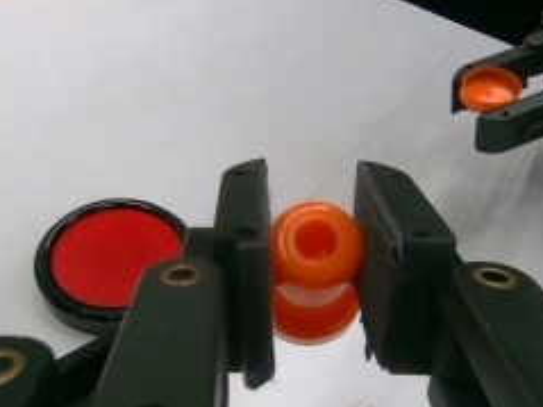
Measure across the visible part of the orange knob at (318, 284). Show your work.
Real size ≈ 3.0 cm
Opposite edges: (318, 203), (318, 342)
Size in pixels = 342 - 203 = 139 px
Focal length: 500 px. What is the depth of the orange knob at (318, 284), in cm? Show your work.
Depth = focal length · real size / size in pixels = 500 · 3.0 / 139 = 10.8 cm
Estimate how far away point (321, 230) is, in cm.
10.2
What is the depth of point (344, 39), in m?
0.406
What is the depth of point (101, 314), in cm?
19.5
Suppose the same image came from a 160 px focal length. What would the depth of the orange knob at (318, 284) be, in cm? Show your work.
Depth = focal length · real size / size in pixels = 160 · 3.0 / 139 = 3.5 cm
